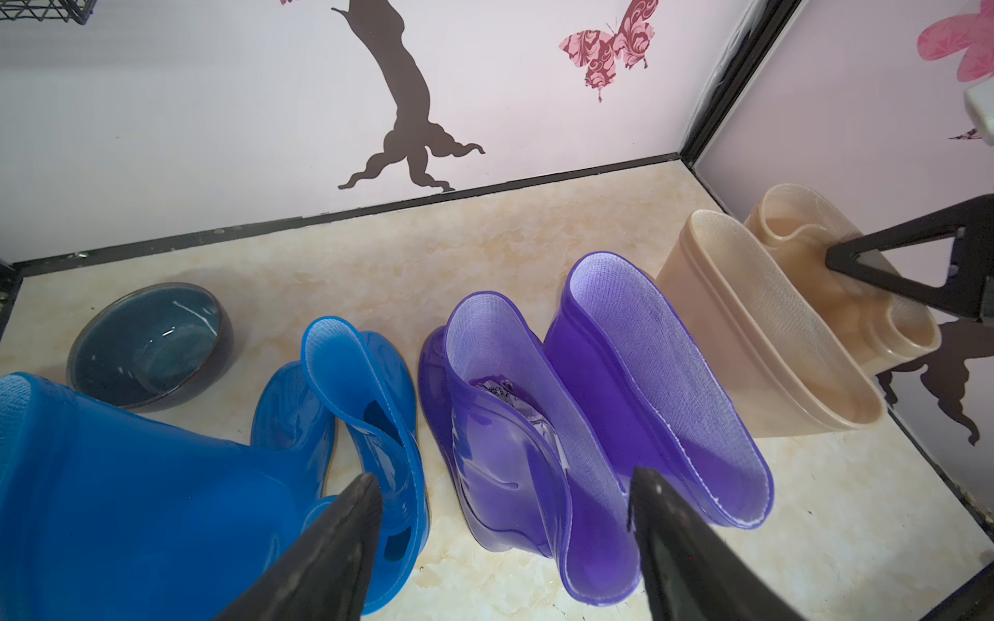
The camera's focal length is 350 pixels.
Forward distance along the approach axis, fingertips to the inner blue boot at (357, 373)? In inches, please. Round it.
3 in more.
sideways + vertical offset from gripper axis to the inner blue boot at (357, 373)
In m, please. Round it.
Shift 0.08 m to the left and 0.03 m down.
